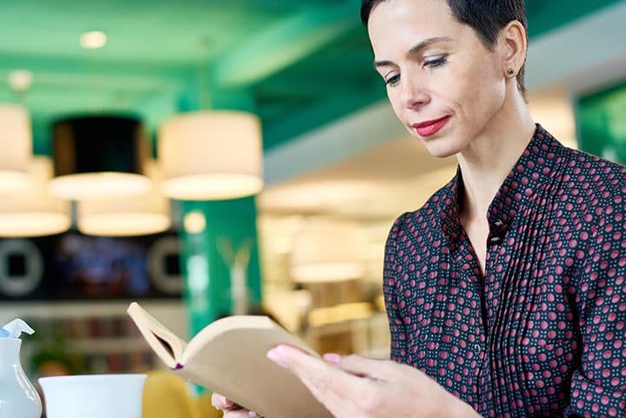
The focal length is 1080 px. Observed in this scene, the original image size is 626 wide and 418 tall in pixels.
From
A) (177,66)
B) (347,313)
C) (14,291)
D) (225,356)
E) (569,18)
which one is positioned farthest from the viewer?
(347,313)

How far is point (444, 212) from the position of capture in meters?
1.55

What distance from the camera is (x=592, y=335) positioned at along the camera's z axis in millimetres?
1276

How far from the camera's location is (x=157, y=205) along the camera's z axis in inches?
328

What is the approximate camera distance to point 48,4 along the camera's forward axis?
7054 mm

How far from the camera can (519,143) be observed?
148cm

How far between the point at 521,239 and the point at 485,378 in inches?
7.3

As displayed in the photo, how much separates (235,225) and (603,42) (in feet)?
12.6

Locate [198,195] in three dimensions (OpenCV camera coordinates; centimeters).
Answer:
(-72, -9, 686)

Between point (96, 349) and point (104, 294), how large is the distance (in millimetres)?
682

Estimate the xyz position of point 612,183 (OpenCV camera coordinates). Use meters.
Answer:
(0.38, -0.03, 1.36)

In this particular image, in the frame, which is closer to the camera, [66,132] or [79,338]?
[66,132]

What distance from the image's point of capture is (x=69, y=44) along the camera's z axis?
791 centimetres

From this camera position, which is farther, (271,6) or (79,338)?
(79,338)

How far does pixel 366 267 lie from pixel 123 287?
3.33 meters

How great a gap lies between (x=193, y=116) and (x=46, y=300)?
263 inches

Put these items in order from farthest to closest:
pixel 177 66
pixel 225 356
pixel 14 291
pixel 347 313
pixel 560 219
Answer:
pixel 347 313 → pixel 14 291 → pixel 177 66 → pixel 560 219 → pixel 225 356

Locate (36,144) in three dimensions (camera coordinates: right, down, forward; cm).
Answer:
(-284, -67, 1109)

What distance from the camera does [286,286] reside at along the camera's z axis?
15.1 meters

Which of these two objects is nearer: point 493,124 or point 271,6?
point 493,124

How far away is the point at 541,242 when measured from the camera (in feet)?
4.58

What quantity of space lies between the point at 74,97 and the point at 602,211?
859 centimetres

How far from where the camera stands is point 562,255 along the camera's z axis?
1349mm
